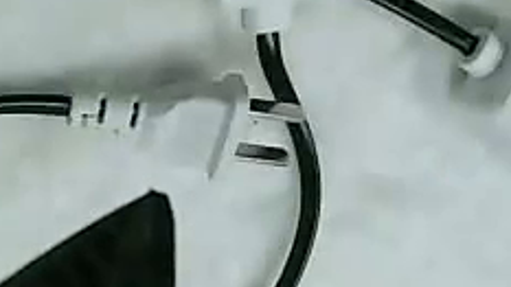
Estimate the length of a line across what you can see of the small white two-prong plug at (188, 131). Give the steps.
True span ~ 1.9 cm
Edges: (182, 87), (194, 169)
Span in pixels = sqrt((194 - 182)**2 + (169 - 87)**2) = 83 px
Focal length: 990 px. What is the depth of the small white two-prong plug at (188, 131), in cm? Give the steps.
Depth = focal length * true span / span in pixels = 990 * 1.9 / 83 = 22.7 cm
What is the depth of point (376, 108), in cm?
25.2
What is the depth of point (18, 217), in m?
0.219
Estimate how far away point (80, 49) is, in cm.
21.9
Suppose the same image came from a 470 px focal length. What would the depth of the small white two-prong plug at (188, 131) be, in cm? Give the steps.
Depth = focal length * true span / span in pixels = 470 * 1.9 / 83 = 10.8 cm
